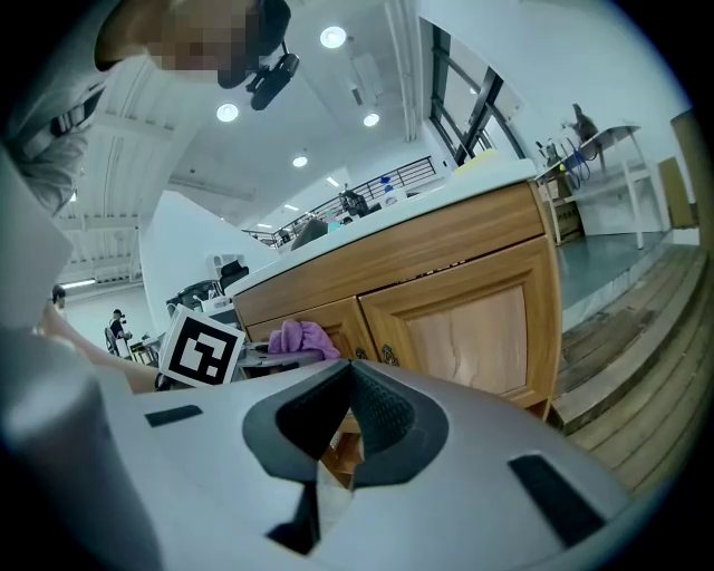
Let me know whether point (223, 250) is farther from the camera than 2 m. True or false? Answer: True
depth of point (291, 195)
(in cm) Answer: Maybe 598 cm.
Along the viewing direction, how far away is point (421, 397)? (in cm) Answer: It's 6 cm away.
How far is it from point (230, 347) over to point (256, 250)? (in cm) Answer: Around 547 cm, point to point.
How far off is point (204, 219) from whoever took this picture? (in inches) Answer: That's 123 in.
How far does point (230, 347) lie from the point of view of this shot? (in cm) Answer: Depth: 13 cm.
